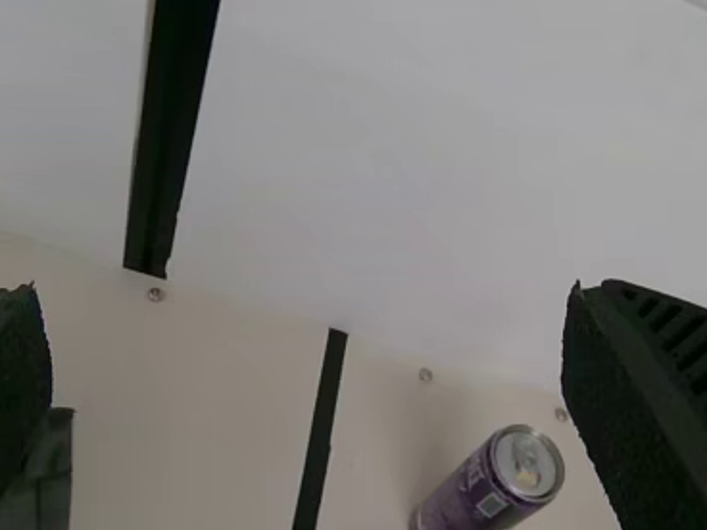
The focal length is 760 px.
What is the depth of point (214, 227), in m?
0.62
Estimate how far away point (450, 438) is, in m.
0.68
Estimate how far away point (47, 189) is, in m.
0.61
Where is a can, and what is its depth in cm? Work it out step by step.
Pixel: (510, 477)
Edges: (458, 469), (511, 525)
Apparent size = √((511 − 458)² + (525 − 469)²) = 77 px
Actual size ≈ 5.1 cm
Distance from the camera = focal length × actual size / apparent size = 760 × 5.1 / 77 = 50.3 cm
